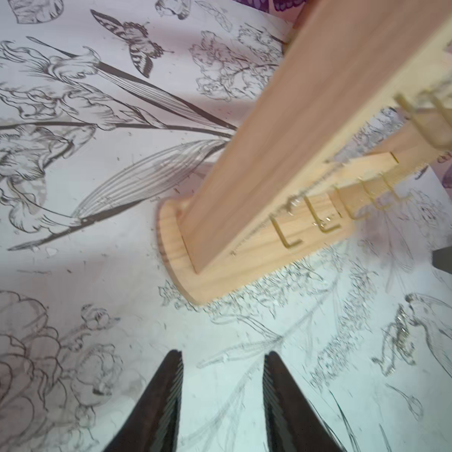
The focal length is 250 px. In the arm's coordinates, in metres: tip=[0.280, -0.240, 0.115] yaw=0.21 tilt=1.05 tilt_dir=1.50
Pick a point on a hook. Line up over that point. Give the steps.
Hook: pixel (288, 247)
Spot straight below the gripper: (158, 369)
Offset right in the image ≈ 0.109 m
Offset up in the image ≈ 0.099 m
Image right, in the arm's axes = (cos(yaw), sin(yaw)) = (cos(0.21), sin(0.21)) = (0.978, 0.208)
Image up, in the arm's axes = (-sin(yaw), cos(yaw)) = (-0.208, 0.978)
Move = offset right · image right + offset up · image up = 0.109 · (0.978, 0.208) + 0.099 · (-0.208, 0.978) = (0.086, 0.119) m
New position = tip + move = (0.280, -0.240) + (0.086, 0.119) = (0.366, -0.121) m
Length of the move = √(0.086² + 0.119²) = 0.147 m
Already lined up (within 0.02 m)? 0.147 ≥ 0.02, so no
